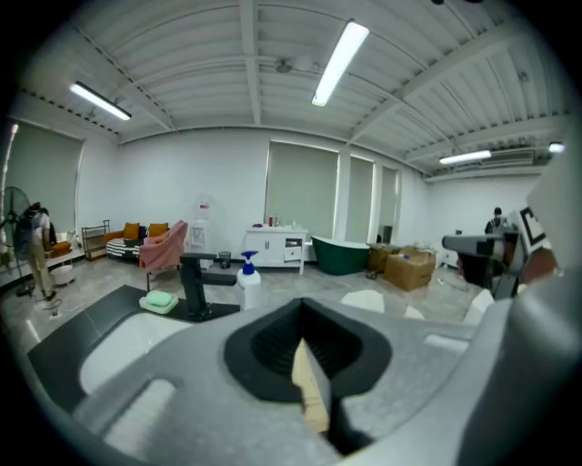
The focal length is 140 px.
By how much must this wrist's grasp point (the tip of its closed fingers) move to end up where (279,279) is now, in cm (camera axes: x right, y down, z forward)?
(-29.1, 75.2, 209.1)

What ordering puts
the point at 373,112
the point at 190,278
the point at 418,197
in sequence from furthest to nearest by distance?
1. the point at 418,197
2. the point at 373,112
3. the point at 190,278

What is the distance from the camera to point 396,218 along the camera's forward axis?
3.503 metres

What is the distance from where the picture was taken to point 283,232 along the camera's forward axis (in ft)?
7.418

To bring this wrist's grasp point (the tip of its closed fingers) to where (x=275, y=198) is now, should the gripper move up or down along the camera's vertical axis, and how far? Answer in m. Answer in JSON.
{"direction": "up", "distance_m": 0.740}

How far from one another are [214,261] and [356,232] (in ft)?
11.000

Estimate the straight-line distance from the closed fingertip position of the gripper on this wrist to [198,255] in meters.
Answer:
0.364

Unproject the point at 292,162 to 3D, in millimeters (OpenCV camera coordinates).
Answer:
(-94, -1509, 2808)

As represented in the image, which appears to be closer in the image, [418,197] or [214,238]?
[214,238]

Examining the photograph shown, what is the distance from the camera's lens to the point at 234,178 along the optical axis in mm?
2528

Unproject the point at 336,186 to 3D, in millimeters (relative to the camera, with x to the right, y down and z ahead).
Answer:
(951, -1076, 3092)

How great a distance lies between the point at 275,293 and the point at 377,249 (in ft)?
7.221

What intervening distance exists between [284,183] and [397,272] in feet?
9.303

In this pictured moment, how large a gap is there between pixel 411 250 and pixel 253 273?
3.116 metres

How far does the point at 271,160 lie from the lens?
8.882 ft

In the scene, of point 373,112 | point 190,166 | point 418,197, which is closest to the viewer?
point 373,112

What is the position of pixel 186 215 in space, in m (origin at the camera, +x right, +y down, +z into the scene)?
(-2.260, -0.336, 2.380)

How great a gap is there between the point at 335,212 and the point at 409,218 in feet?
8.471

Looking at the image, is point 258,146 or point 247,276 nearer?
point 247,276

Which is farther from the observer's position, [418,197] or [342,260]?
[418,197]

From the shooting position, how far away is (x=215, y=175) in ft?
7.971

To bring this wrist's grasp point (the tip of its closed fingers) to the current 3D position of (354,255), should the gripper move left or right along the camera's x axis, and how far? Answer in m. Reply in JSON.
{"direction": "right", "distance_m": 1.067}

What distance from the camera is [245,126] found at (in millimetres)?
2311

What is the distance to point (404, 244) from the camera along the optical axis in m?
3.557

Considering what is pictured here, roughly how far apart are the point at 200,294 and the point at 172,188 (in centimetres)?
321.2

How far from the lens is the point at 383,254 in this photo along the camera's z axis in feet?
8.236

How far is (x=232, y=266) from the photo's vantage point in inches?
97.69
